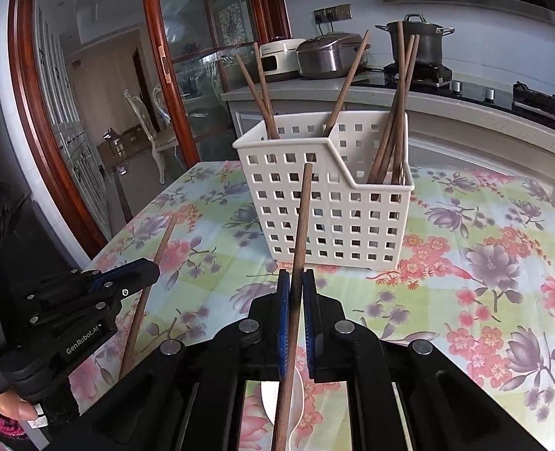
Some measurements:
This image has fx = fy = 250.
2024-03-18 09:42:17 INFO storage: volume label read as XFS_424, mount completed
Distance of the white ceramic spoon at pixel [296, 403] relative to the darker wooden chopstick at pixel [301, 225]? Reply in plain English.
The darker wooden chopstick at pixel [301, 225] and the white ceramic spoon at pixel [296, 403] are 14.4 cm apart.
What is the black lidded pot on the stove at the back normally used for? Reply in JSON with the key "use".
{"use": "cooking food"}
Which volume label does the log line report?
The log line reports the volume label XFS_424.
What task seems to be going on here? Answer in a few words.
Putting chopsticks into a holder
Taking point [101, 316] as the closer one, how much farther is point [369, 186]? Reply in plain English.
The difference in camera distance, point [369, 186] minus point [101, 316], is 7.8 cm.
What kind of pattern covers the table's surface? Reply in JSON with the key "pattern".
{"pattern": "floral"}
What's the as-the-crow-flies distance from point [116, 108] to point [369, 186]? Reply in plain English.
Measured point to point, point [116, 108] and point [369, 186] are 590.7 cm apart.
